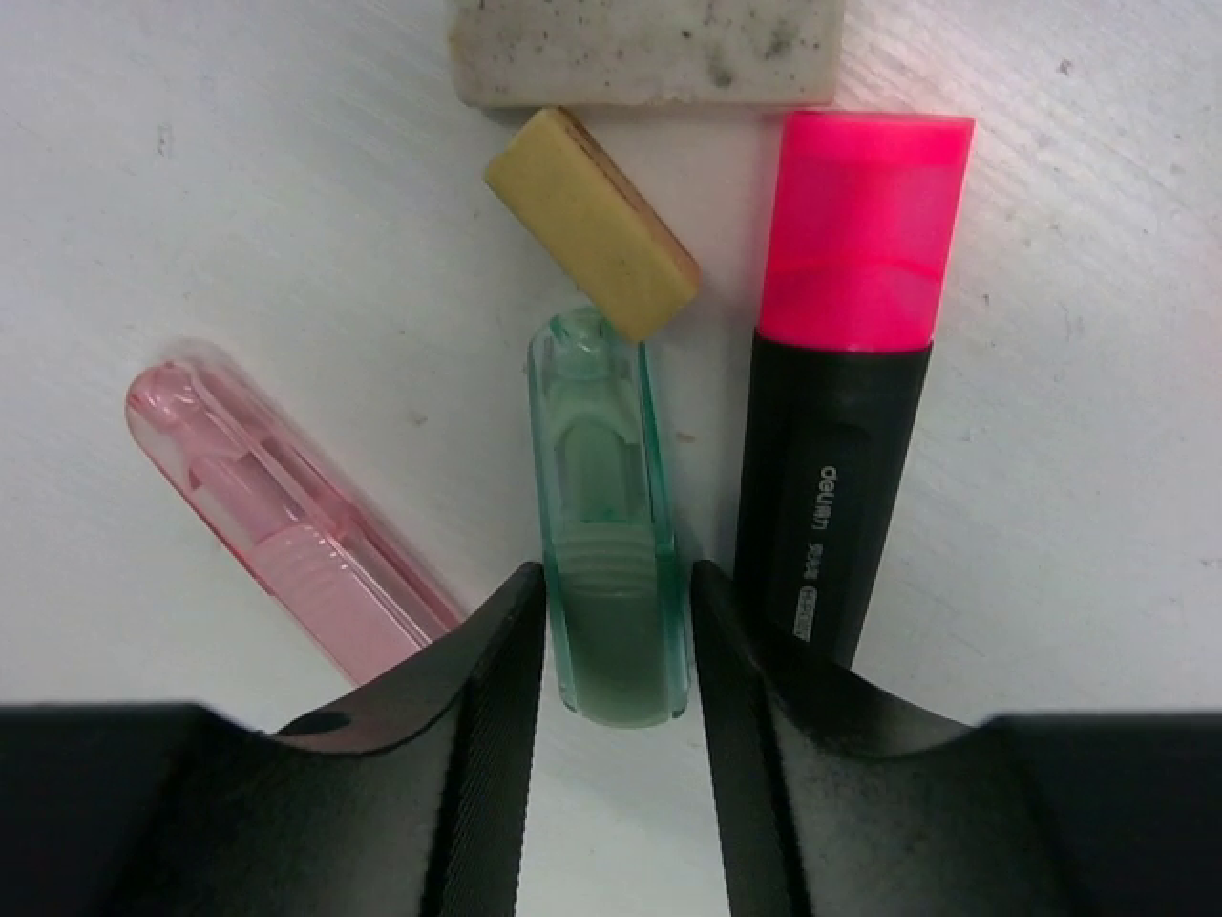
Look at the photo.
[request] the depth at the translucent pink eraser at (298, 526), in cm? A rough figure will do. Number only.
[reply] 14
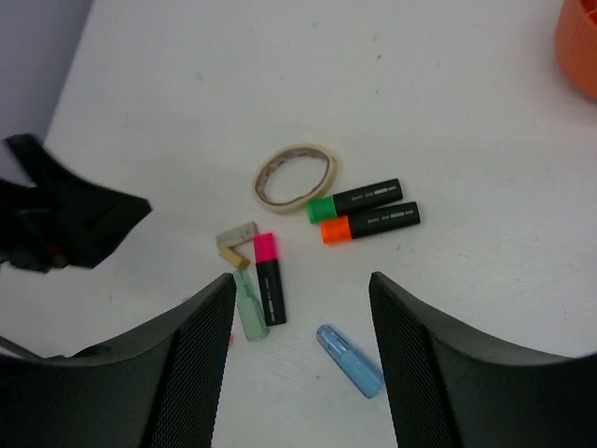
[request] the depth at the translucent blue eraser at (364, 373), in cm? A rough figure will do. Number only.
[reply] 36
